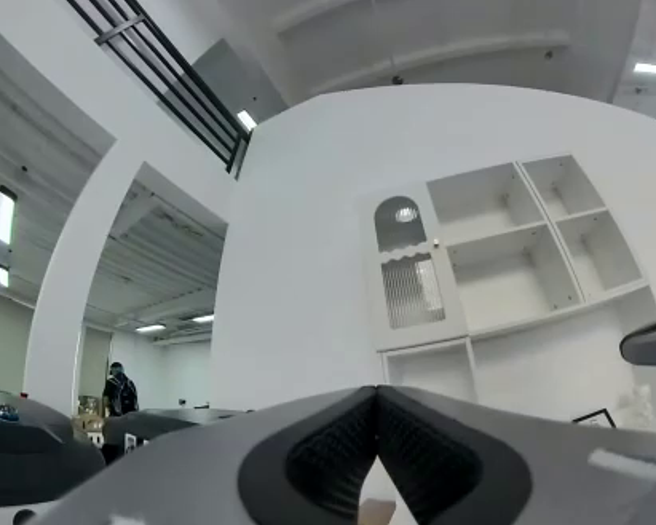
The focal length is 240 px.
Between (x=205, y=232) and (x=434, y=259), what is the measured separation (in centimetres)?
185.4

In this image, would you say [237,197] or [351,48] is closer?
[237,197]

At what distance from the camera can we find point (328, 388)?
38.83 inches

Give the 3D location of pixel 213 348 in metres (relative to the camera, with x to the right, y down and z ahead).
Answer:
(-0.727, 0.522, 1.430)

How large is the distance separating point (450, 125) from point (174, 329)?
5.646 meters

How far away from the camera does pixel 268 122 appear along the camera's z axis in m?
2.408

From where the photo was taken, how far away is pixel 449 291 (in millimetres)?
690

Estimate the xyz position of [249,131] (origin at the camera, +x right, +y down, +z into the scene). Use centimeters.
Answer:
(-92.4, -146.7, 257.6)

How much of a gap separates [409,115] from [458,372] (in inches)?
64.57

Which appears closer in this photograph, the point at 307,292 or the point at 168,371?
the point at 307,292

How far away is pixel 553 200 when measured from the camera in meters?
0.829

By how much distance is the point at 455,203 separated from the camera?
1.015 metres

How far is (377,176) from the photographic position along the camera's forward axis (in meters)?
1.345

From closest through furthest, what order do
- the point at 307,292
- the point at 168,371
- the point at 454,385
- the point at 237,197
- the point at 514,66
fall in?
1. the point at 454,385
2. the point at 307,292
3. the point at 237,197
4. the point at 514,66
5. the point at 168,371

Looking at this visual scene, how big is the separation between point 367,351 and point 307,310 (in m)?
0.378

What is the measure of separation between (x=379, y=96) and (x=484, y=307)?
6.093 feet

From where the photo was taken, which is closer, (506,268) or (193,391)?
(506,268)

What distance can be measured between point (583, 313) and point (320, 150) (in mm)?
1846

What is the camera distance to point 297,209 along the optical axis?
5.024ft

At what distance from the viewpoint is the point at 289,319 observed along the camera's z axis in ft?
4.004

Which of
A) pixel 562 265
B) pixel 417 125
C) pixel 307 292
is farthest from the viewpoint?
pixel 417 125

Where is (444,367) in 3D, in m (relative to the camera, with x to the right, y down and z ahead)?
(0.442, 0.417, 0.813)

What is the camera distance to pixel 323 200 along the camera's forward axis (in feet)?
4.784
